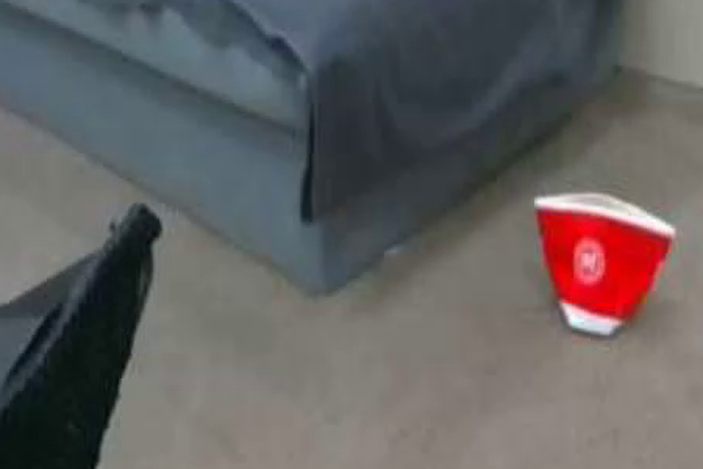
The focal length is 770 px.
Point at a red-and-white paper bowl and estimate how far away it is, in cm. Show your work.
Position in the image: (606, 247)
Opposite edges: (547, 264), (661, 264)
Apparent size = 661 - 547 = 114 px
True size ≈ 12.3 cm
Depth = focal length · true size / apparent size = 770 · 12.3 / 114 = 83.1 cm
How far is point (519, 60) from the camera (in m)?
1.016
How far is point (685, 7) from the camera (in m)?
1.283
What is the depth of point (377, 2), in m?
0.813
